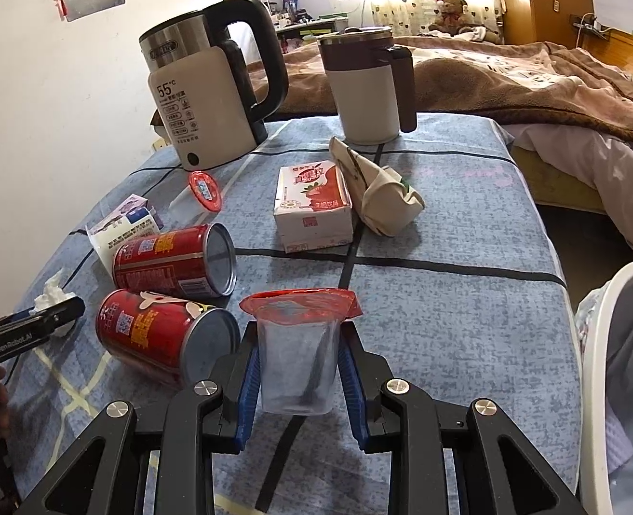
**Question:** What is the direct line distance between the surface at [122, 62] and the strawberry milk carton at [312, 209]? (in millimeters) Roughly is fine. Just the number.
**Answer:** 1617

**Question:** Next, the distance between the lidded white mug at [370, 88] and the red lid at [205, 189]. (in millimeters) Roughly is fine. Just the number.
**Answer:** 204

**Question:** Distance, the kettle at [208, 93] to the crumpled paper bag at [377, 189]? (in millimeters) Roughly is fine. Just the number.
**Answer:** 270

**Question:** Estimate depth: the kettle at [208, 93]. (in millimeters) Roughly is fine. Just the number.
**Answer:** 315

